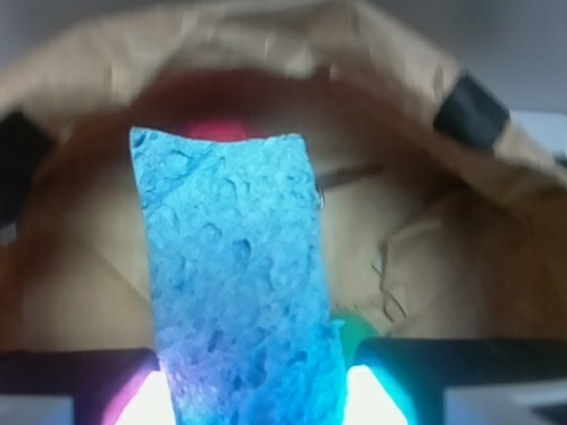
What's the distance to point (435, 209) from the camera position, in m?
0.220 meters
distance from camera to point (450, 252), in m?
0.216 meters
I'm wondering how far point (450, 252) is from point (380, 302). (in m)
0.049 meters
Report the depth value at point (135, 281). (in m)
0.190 meters
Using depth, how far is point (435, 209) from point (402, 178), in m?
0.025 meters
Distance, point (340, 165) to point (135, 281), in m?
0.129 meters
